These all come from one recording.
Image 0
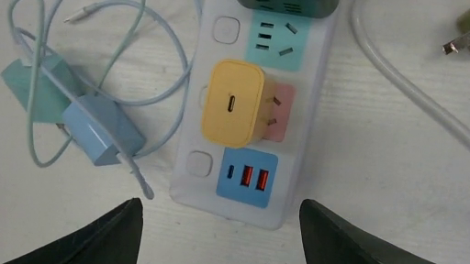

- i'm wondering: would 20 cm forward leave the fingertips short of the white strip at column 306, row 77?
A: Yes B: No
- B: No
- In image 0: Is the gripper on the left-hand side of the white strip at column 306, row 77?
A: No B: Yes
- B: Yes
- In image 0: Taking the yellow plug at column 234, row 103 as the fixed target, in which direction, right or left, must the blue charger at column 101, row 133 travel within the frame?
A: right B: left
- A: right
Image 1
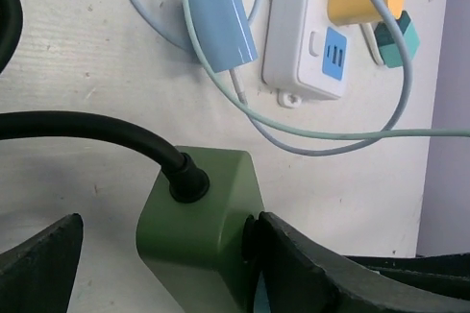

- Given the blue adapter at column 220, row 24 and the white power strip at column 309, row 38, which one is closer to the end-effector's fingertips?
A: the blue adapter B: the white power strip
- A: the blue adapter
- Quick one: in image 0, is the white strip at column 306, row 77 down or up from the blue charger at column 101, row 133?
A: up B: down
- A: up
